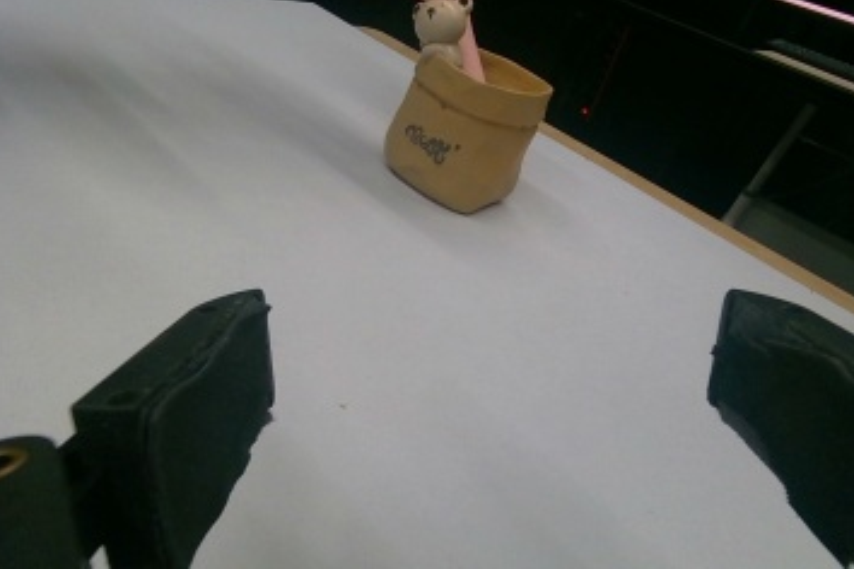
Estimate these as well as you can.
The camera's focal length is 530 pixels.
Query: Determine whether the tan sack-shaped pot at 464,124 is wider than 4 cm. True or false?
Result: true
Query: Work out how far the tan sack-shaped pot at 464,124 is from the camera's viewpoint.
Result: ~11 in
